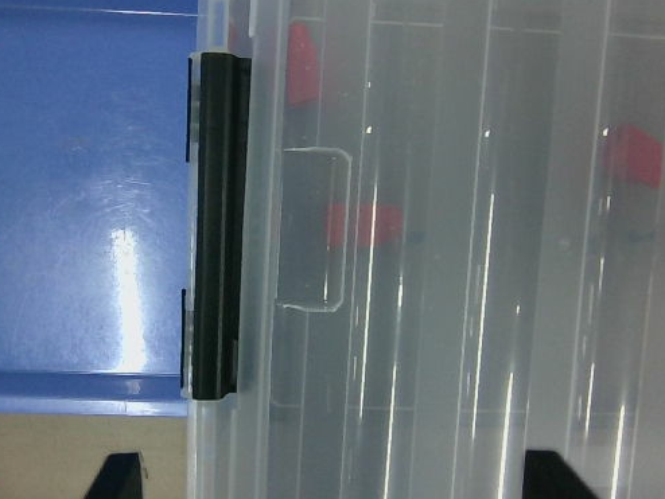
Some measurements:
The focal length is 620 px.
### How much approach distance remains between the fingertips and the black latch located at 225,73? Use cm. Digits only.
16.5

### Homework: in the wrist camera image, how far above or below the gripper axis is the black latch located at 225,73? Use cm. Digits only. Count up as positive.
12.2

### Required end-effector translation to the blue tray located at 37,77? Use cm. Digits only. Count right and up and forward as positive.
[-20.4, 14.4, 33.3]

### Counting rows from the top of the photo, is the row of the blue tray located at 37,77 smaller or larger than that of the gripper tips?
smaller

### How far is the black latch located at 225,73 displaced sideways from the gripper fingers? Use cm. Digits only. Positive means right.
-4.3

